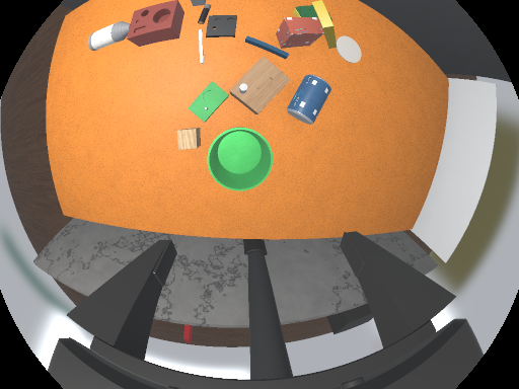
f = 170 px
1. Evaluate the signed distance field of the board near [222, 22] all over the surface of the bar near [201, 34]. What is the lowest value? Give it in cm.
1.0 centimetres
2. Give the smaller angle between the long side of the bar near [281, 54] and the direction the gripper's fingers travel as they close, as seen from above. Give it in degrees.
26 deg
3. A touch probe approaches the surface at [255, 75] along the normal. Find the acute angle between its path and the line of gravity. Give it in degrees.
0 deg
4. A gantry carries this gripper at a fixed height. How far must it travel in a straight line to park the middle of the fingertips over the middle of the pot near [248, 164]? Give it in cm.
3.2 centimetres
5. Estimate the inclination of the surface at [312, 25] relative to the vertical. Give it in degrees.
90 deg
